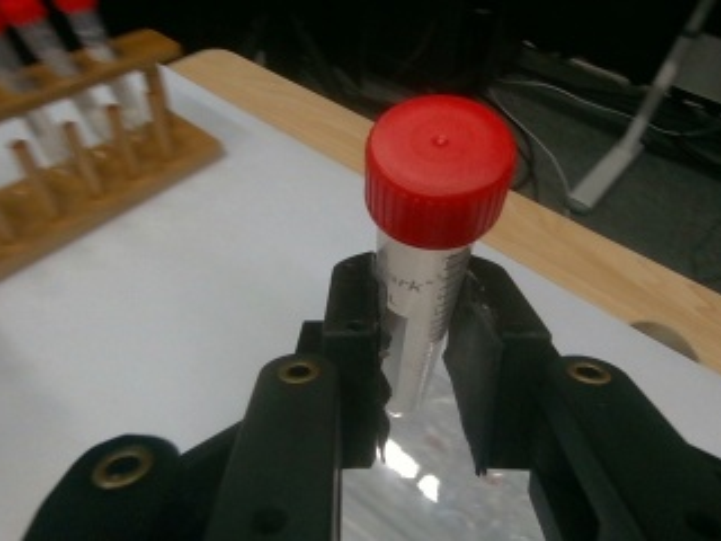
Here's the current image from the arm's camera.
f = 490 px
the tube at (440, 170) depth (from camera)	2 inches
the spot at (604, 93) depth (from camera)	70 inches
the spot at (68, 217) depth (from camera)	13 inches
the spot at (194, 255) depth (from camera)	13 inches
